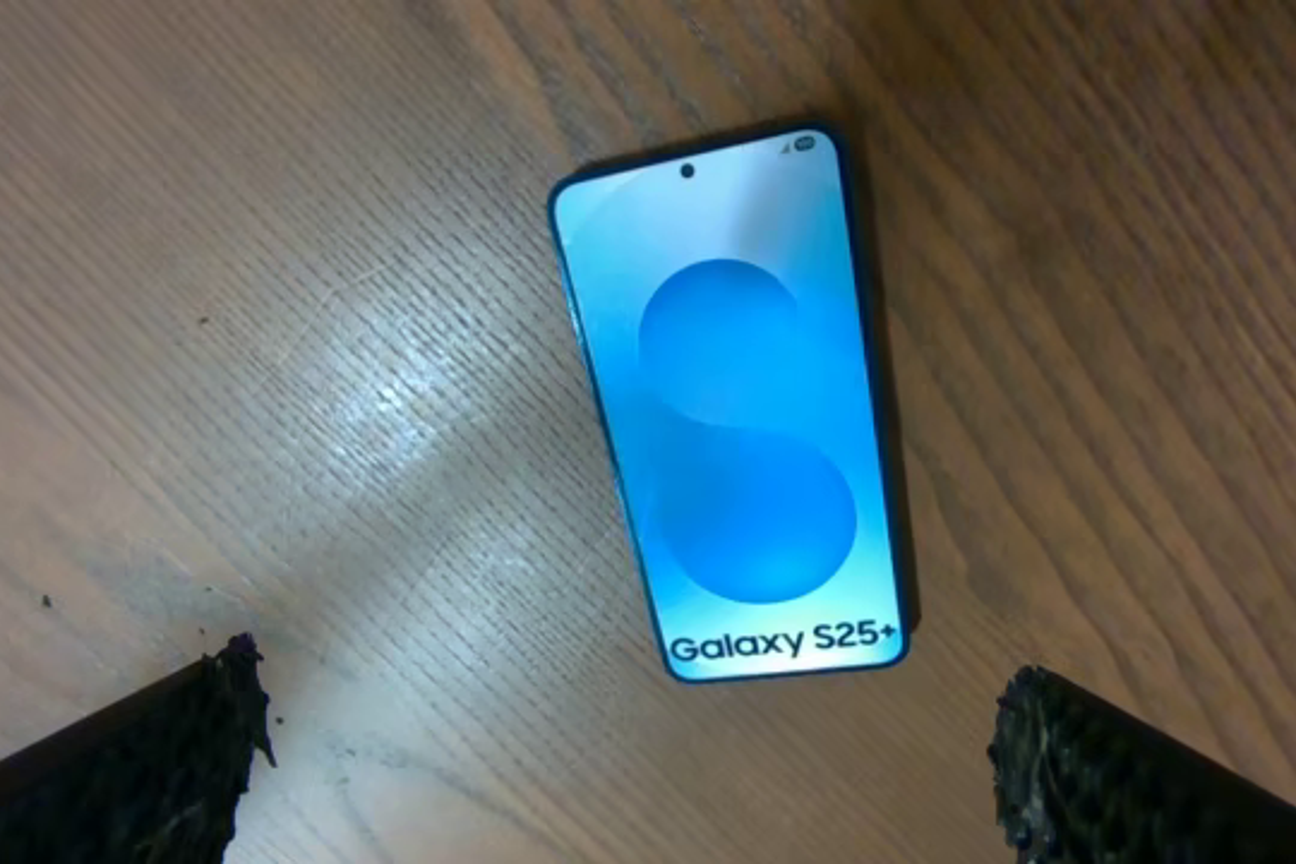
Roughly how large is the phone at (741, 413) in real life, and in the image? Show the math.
Physical span ≈ 15.7 cm
Endpoints: (689, 150), (794, 673)
Apparent span = √((794 − 689)² + (673 − 150)²) = 533 px
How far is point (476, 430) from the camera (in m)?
0.236
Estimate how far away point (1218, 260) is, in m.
0.191
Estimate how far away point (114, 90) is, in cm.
21.3
